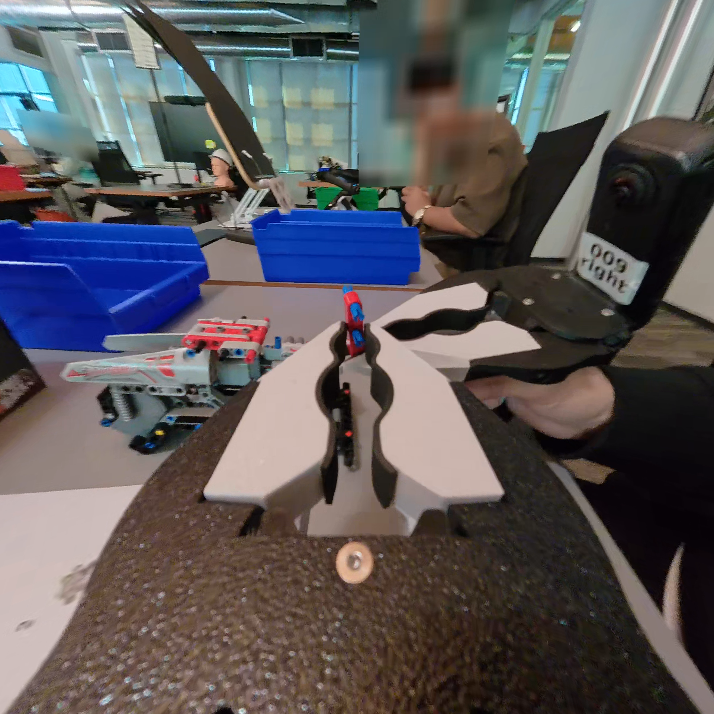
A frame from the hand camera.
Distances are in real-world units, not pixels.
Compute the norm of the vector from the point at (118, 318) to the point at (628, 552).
roughly 47.2 cm
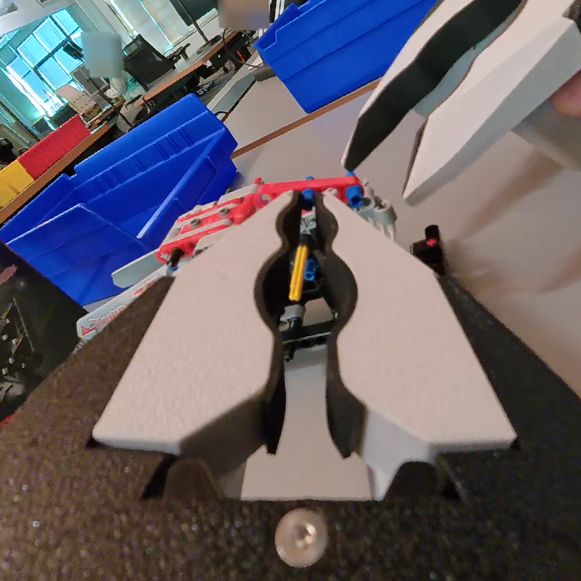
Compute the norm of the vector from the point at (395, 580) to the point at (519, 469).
roughly 2.6 cm
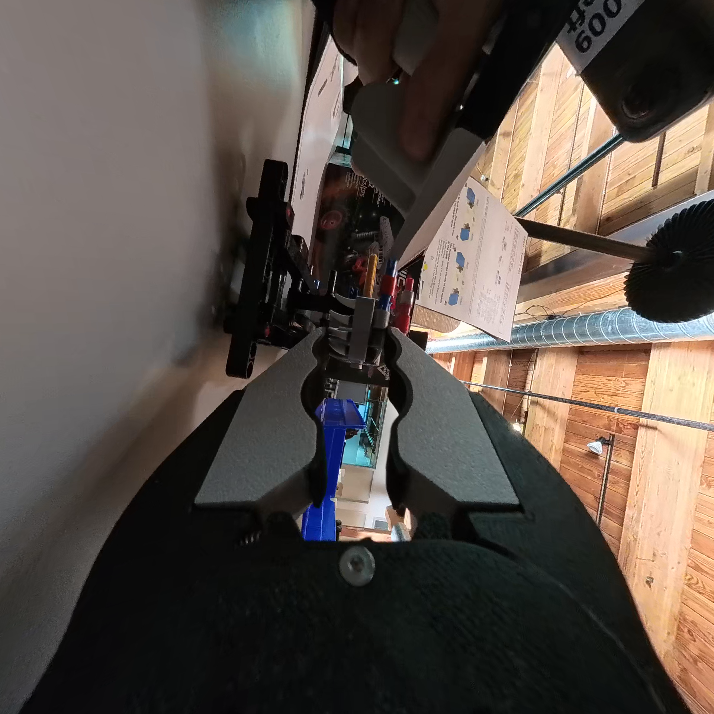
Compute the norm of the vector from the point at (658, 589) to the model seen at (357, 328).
roughly 328.3 cm
